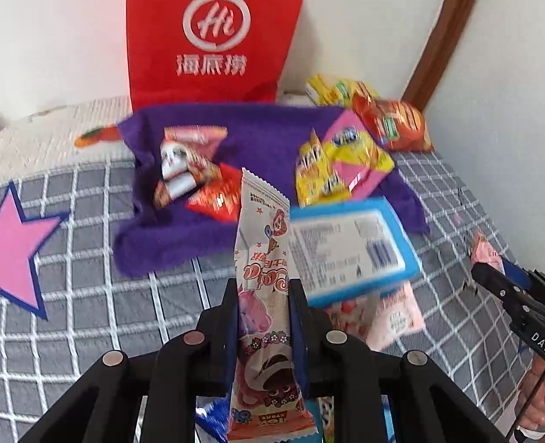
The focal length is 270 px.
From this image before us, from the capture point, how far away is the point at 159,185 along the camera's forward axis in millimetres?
249

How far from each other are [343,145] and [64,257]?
0.344 meters

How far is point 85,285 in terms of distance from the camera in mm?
193

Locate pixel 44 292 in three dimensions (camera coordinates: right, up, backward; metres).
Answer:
(-0.212, -0.067, -0.174)

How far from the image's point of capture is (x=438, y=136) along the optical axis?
61.9 cm

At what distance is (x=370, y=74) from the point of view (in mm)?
555

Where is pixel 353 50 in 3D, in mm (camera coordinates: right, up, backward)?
(183, 377, -485)

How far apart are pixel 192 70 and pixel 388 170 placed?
303 millimetres

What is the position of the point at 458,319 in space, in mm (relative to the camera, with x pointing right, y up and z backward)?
(235, -123, -259)

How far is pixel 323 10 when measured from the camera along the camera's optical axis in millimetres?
386

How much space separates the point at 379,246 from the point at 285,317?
0.510 ft

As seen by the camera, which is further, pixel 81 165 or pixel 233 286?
pixel 81 165

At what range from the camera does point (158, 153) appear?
29.8 cm

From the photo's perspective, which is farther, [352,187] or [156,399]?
[352,187]

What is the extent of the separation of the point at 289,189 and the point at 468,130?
570 mm

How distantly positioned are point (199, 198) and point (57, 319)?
0.610 feet

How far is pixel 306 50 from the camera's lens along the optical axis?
0.453m

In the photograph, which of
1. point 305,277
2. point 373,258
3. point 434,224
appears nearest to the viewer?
point 305,277

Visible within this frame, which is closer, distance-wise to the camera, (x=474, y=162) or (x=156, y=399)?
(x=156, y=399)

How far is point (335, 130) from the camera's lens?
0.340 meters

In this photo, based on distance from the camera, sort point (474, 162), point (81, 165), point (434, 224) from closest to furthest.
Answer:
point (81, 165), point (434, 224), point (474, 162)

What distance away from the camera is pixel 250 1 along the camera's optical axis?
0.244 meters

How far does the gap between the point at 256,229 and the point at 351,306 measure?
0.120m
